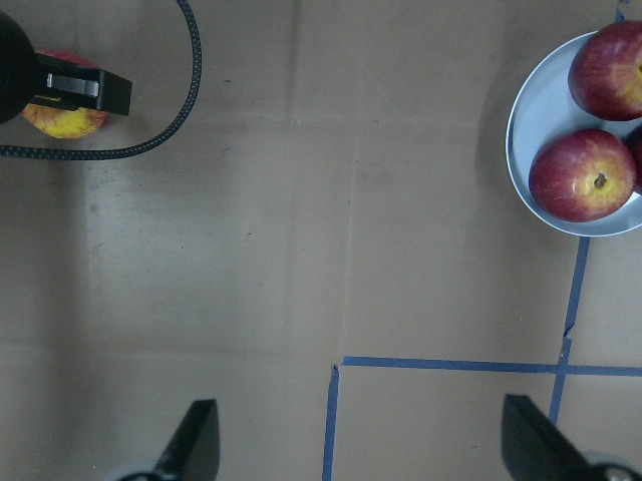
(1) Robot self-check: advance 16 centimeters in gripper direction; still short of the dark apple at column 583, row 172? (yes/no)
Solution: yes
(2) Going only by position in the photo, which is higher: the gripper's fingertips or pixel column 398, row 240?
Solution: pixel column 398, row 240
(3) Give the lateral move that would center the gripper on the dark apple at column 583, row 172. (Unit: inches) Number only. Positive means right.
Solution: +7.8
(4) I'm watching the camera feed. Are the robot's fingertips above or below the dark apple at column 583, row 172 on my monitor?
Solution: below
